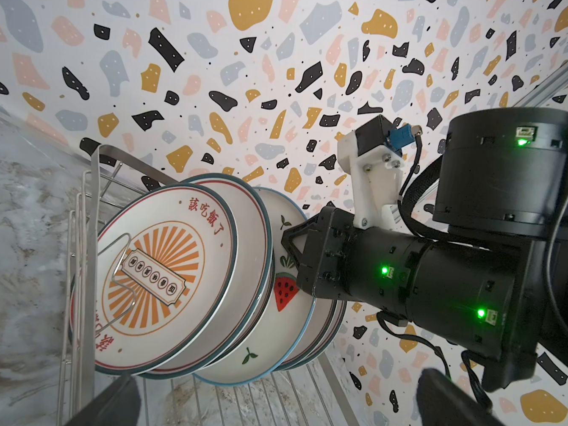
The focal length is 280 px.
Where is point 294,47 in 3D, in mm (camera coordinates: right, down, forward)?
(16, -259, 494)

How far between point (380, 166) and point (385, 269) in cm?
9.1

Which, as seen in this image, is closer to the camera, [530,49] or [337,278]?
[337,278]

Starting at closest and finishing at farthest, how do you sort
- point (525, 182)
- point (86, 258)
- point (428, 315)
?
point (525, 182), point (428, 315), point (86, 258)

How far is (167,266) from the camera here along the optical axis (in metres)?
0.273

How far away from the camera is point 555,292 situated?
147 millimetres

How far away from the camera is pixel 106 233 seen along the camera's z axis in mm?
307

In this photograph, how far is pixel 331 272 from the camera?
219 mm

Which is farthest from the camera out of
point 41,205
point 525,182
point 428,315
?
point 41,205

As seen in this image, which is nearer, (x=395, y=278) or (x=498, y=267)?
(x=498, y=267)

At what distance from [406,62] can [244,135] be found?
0.351 m

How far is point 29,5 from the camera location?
0.353 m

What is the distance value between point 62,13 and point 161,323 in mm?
389

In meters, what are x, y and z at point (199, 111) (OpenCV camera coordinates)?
(-0.147, -0.164, 0.501)

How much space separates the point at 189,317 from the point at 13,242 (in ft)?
0.682

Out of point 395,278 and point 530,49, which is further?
point 530,49

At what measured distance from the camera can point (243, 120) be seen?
1.773 ft

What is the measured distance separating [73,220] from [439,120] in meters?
0.772

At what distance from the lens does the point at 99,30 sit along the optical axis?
1.282 ft

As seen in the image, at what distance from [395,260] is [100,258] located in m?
0.289

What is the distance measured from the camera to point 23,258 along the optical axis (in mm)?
278

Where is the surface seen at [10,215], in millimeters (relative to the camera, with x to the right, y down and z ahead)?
(-292, 2, 297)

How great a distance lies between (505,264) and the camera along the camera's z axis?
15.4cm
